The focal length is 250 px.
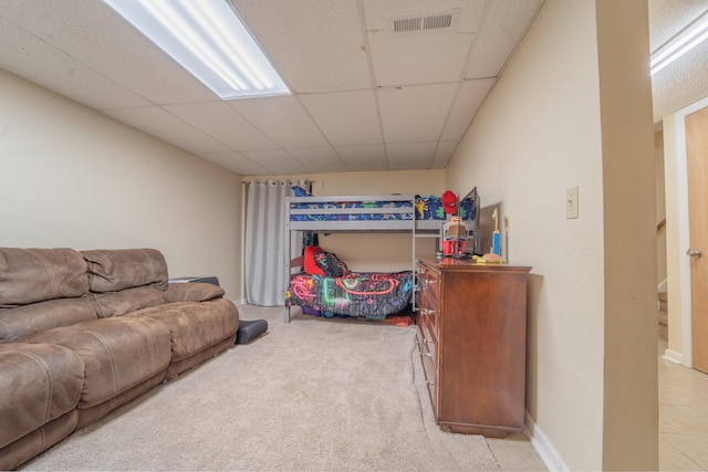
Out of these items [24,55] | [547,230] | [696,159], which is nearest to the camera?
[547,230]

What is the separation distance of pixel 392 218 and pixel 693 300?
2.61 m

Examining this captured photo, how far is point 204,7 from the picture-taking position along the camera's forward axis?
4.35 ft

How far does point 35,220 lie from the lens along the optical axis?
76.6 inches

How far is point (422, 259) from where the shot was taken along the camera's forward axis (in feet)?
7.35

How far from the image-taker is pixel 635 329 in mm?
865

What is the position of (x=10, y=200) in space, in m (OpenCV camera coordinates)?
(-2.46, -0.25, 1.81)

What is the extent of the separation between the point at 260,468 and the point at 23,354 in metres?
1.19

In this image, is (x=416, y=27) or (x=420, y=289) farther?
(x=420, y=289)

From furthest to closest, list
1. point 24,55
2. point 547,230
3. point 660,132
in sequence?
point 660,132, point 24,55, point 547,230

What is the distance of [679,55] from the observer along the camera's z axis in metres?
1.54

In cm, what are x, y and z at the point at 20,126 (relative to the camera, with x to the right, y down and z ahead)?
(-242, -80, 184)

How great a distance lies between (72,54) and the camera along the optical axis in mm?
1605

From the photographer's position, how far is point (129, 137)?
262 centimetres

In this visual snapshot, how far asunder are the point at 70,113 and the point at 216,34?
5.53ft

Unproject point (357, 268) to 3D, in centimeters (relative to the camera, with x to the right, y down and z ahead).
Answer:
(6, 53, 419)

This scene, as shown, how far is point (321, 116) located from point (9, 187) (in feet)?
7.74

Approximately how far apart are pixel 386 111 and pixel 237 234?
10.7 ft

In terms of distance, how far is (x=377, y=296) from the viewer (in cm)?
307

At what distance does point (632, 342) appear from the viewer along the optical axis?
863 mm

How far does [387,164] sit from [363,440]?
336cm

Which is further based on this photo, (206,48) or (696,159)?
(696,159)
